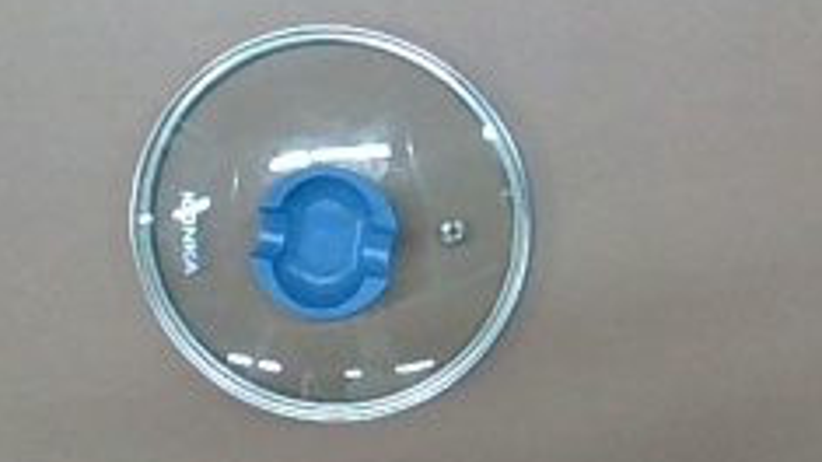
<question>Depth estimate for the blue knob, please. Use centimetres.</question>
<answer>53.4</answer>
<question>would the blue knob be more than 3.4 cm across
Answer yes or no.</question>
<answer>Yes</answer>
